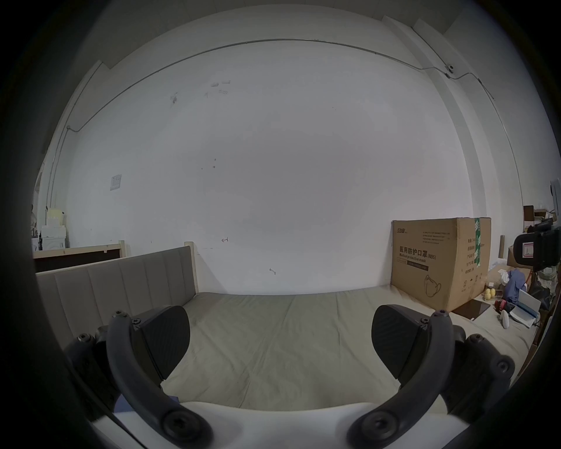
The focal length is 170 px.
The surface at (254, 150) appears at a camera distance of 111cm.
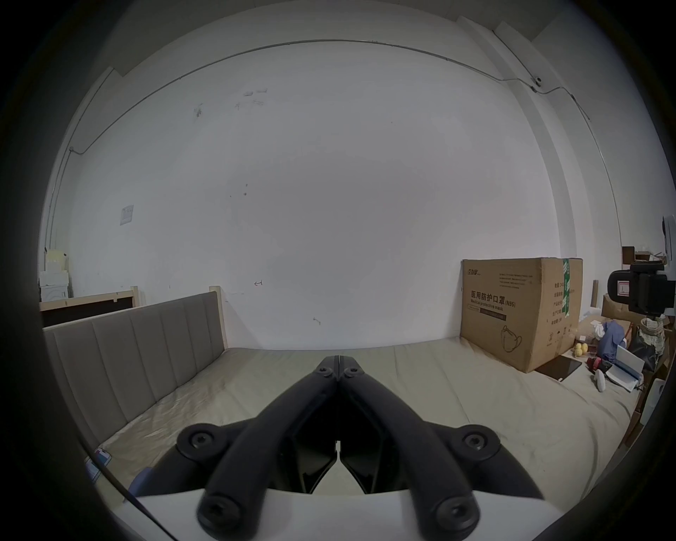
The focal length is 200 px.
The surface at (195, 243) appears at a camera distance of 106cm.
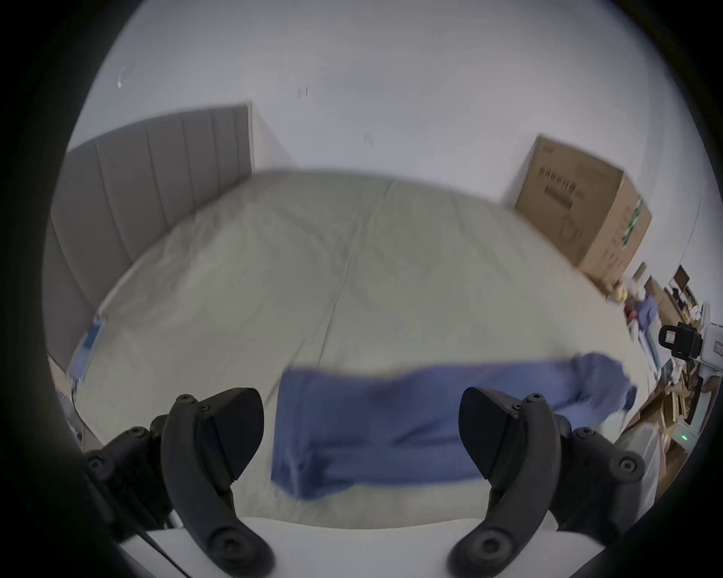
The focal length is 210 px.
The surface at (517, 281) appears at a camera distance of 43cm.
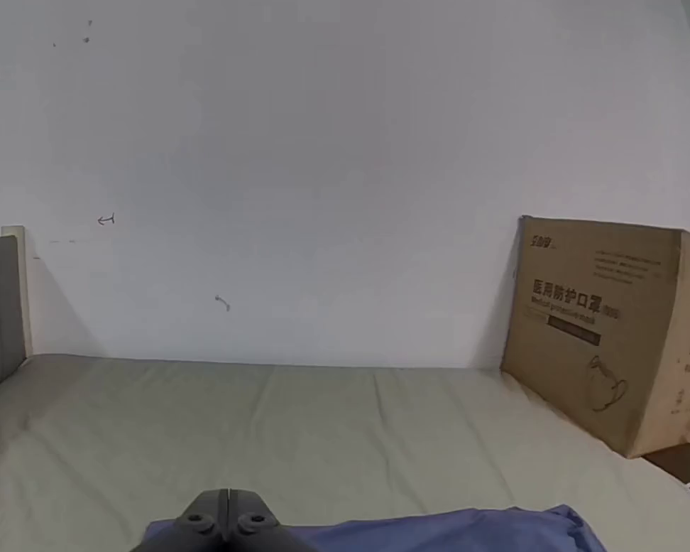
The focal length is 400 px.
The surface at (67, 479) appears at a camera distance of 44cm.
